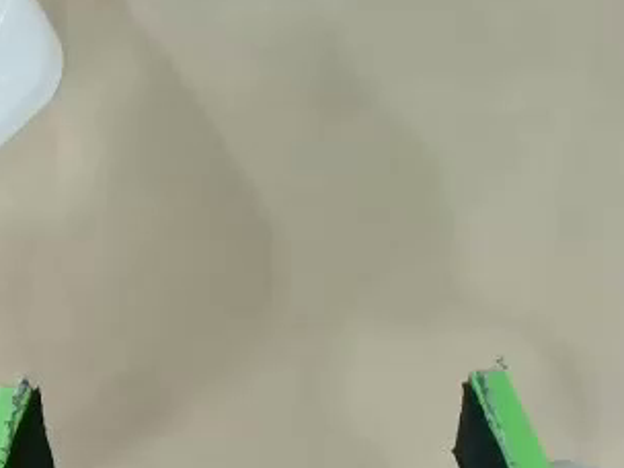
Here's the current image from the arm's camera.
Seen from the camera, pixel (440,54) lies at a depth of 24.8 centimetres.
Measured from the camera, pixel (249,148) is 24.8 centimetres away.
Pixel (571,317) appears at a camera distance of 24.1 centimetres.
